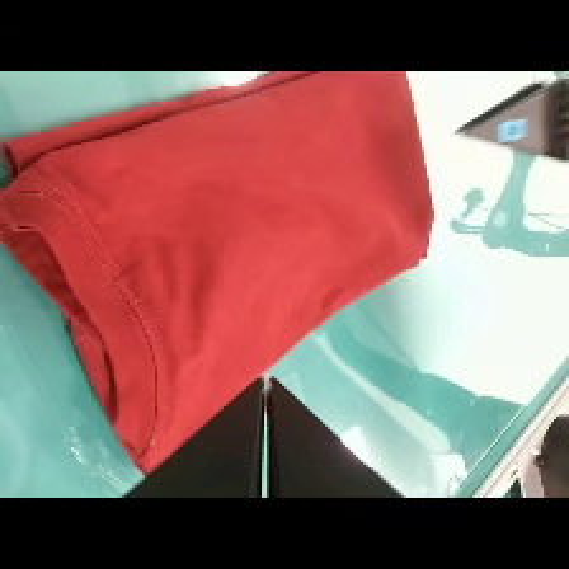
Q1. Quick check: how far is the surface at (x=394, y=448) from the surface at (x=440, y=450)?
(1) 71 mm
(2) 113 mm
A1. (1) 71 mm

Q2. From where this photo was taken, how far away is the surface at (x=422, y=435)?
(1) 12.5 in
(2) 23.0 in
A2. (2) 23.0 in

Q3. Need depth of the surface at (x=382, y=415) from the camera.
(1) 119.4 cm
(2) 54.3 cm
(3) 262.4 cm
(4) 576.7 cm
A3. (2) 54.3 cm

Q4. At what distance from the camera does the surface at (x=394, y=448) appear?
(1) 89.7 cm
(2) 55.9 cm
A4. (2) 55.9 cm

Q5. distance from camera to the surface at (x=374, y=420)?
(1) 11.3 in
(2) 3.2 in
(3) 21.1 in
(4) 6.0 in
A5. (3) 21.1 in

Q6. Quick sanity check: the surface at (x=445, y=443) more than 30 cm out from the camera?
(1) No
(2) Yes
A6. (2) Yes

